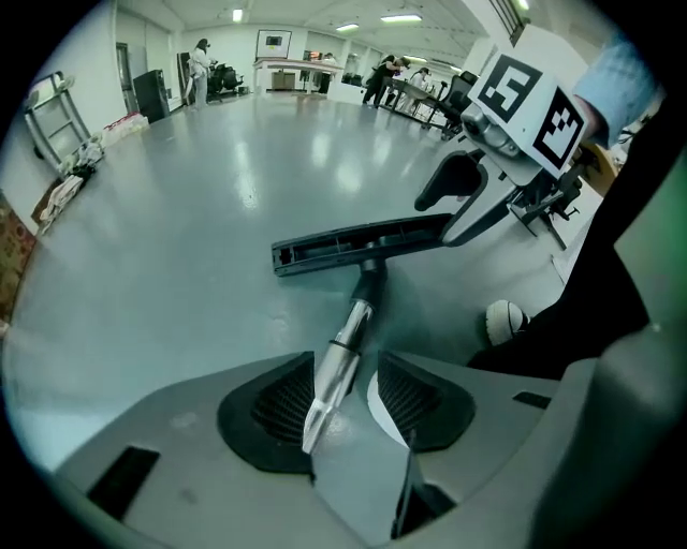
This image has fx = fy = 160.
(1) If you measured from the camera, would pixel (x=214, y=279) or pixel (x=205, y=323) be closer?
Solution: pixel (x=205, y=323)
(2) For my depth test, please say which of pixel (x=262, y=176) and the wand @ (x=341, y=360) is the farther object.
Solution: pixel (x=262, y=176)
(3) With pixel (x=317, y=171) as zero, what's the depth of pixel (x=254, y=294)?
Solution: -19.0 centimeters
